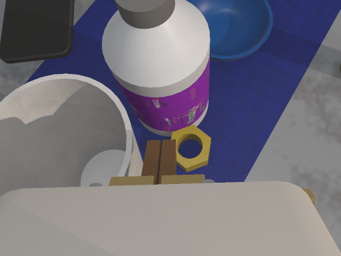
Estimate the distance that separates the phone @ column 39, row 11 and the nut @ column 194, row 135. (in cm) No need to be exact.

21 cm

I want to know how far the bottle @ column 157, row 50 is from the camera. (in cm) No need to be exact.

17 cm

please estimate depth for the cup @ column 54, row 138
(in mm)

221 mm

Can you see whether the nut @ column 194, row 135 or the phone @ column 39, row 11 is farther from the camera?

the phone

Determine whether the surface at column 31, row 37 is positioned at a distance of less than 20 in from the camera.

yep

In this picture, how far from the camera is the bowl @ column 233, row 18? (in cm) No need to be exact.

30 cm

